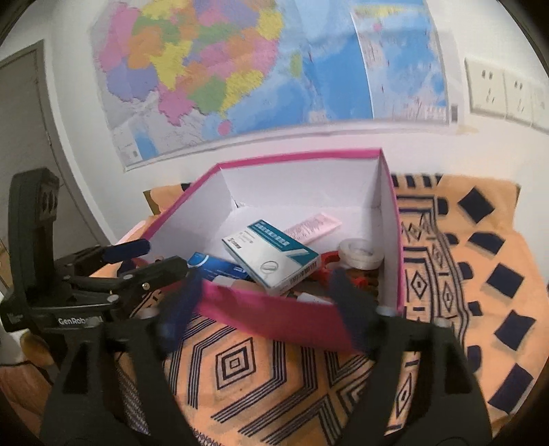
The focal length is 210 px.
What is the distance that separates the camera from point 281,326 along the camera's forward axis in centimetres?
16.1

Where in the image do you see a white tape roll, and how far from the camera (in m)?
(360,252), 0.244 m

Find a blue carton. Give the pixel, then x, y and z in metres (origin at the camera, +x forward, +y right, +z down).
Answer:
[219,268], at (0.273, -0.062, 0.070)

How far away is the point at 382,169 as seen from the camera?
25.5 cm

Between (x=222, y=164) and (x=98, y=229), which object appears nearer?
(x=222, y=164)

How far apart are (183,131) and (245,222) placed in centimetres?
26.2

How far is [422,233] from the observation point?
0.256 metres

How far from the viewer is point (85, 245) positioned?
1.003 metres

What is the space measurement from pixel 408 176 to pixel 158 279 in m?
0.346

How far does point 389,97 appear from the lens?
23.6 centimetres

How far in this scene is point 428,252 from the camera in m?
0.224

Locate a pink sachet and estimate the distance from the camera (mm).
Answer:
(312, 226), 300 mm

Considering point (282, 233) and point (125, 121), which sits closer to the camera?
point (282, 233)

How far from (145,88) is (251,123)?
321 millimetres

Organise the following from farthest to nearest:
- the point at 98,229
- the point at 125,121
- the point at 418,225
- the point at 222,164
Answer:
1. the point at 98,229
2. the point at 125,121
3. the point at 222,164
4. the point at 418,225

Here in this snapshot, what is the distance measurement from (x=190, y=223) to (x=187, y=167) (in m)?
0.226

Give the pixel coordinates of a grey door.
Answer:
(27, 137)

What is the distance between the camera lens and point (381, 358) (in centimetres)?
4.7

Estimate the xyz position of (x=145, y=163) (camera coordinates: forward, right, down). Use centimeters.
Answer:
(56.5, -37.5, -16.2)

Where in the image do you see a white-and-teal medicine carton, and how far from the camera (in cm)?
(274, 257), 22.1 cm

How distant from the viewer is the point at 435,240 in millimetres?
236

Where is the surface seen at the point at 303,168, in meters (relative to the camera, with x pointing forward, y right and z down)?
(0.326, 0.060, -0.075)
